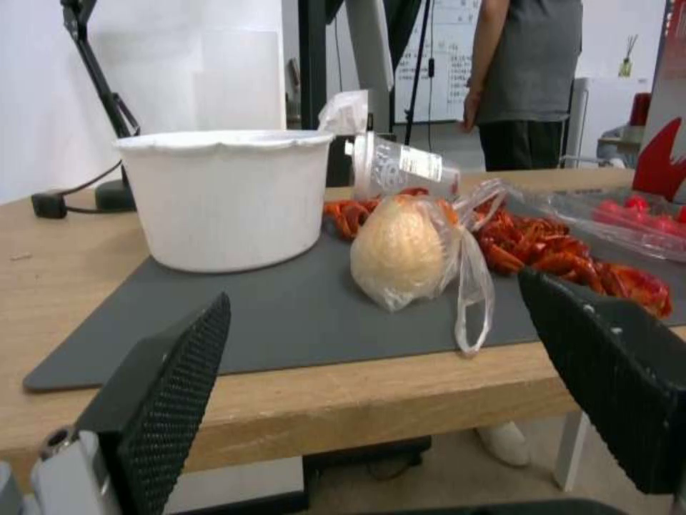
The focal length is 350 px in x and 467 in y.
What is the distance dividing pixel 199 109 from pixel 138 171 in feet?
1.560

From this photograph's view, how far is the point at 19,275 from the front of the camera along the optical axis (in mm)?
363

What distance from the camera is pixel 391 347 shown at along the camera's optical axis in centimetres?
24.7

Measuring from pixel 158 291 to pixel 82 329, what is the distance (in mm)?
66

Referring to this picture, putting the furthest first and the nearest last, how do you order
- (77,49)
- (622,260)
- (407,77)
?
(407,77), (77,49), (622,260)

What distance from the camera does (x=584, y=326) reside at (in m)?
0.090

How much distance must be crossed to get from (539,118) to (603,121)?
6.716 feet

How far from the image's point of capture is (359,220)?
0.420 meters

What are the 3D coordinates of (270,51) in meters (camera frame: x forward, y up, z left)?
(0.732, 0.331, 0.151)

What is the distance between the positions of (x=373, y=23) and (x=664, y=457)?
141.7cm

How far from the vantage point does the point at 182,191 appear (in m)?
0.318

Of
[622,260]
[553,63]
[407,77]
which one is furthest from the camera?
[407,77]

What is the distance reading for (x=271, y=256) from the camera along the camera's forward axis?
360 mm

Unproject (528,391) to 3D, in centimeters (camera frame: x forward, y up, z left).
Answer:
(22.0, -6.2, -11.8)

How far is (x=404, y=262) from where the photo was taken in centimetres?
28.1

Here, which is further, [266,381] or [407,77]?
[407,77]

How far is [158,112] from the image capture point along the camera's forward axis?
0.742m

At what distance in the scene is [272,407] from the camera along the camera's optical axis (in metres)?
0.198

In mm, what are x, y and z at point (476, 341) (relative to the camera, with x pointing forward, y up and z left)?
(253, -44, -98)

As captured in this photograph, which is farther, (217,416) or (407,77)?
(407,77)

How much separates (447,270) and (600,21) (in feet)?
11.078

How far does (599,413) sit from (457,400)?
0.432 feet

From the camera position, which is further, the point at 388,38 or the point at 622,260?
the point at 388,38
